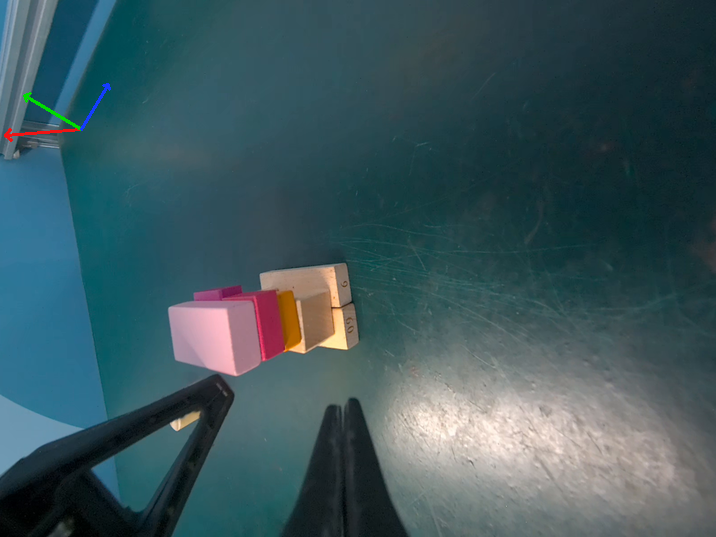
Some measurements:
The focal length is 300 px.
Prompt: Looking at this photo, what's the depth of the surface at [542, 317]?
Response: About 14.7 centimeters

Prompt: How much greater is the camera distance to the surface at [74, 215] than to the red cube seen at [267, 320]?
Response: About 39.8 centimeters

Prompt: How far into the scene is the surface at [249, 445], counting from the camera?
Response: About 29.6 centimeters

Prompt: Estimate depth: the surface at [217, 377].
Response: About 14.5 centimeters

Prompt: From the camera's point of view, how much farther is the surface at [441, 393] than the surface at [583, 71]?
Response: About 5.5 centimeters

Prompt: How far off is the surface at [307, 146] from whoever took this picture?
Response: About 20.6 centimeters

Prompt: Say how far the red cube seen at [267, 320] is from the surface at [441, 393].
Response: About 10.5 centimeters

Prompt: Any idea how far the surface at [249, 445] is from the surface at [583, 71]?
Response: About 35.1 centimeters

